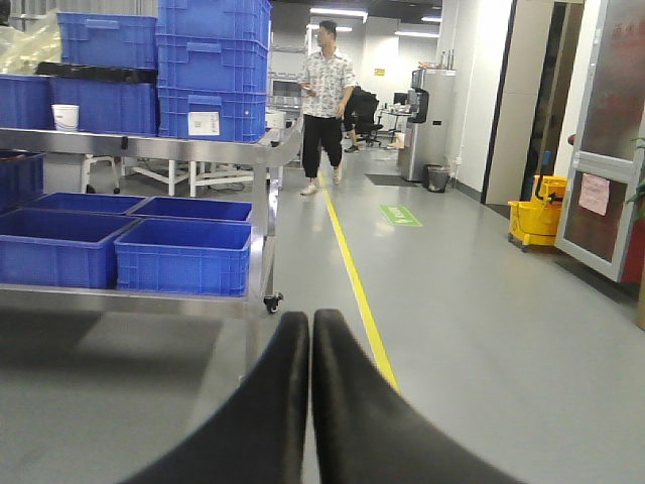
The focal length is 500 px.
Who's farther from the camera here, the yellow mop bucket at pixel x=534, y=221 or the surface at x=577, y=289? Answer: The yellow mop bucket at pixel x=534, y=221 is deeper.
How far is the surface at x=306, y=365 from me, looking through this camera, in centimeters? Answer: Roughly 9.1 centimeters from the viewpoint.
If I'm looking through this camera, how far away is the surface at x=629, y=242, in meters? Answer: About 2.694 meters from the camera.
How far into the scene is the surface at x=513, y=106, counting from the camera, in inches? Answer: Close to 196.8 inches.
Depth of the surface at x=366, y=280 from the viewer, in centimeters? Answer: Roughly 284.7 centimeters from the viewpoint.
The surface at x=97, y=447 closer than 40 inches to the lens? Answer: no
